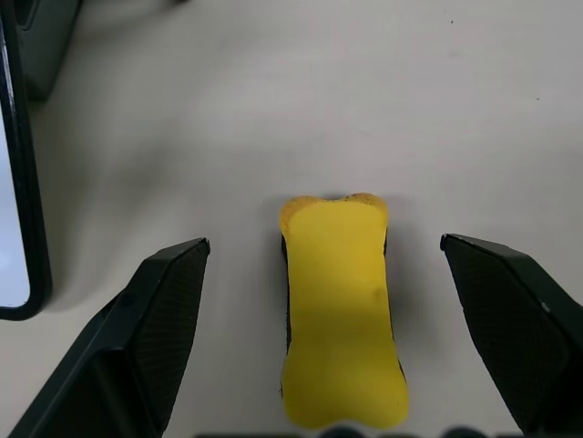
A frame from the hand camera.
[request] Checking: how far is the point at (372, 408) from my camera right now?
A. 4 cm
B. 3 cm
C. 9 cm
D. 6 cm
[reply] C.
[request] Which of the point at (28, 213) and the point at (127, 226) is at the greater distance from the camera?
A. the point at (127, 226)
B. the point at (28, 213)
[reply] A.
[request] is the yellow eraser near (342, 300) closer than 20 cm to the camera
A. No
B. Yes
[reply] B.
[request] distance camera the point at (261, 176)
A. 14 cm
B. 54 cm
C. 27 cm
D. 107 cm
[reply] A.
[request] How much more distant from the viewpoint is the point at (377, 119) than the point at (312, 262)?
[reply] 4 cm
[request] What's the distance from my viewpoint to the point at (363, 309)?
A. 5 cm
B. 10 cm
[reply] B.
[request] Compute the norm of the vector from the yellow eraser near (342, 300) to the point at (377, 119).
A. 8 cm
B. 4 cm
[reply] A.
